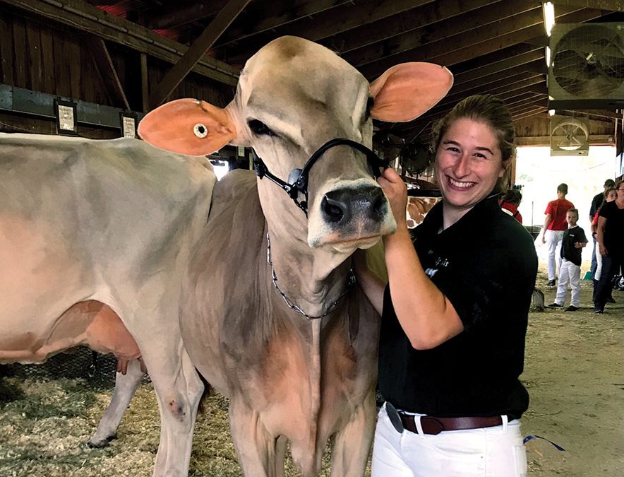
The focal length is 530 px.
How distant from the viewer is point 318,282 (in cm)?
147

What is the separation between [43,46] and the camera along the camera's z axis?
4.26 meters

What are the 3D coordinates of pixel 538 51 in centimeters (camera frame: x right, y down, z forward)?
(465, -383, 1081)

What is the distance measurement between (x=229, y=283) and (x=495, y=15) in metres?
7.12

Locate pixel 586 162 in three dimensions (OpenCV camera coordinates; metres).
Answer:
(10.20, -2.83, 19.52)

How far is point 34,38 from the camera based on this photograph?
4.17 metres

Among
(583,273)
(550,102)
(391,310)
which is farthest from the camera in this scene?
(583,273)

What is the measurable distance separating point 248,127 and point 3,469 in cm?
239

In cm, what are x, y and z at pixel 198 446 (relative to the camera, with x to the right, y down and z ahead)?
(-65, 120, 303)

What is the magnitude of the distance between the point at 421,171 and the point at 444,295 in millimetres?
8875

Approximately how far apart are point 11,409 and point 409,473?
3023 mm

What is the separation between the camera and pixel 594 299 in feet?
23.5

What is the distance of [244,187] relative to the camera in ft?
7.72

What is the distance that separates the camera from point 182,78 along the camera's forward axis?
15.6 ft

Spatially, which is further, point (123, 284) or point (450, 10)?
point (450, 10)

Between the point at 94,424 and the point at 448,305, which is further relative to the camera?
the point at 94,424

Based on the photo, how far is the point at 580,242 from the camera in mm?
7043

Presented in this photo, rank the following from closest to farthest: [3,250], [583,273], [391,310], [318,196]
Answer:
[318,196]
[391,310]
[3,250]
[583,273]

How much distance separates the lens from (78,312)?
7.72 feet

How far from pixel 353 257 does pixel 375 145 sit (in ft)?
24.4

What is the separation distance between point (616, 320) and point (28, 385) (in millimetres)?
6243

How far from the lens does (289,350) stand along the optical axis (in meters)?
1.65
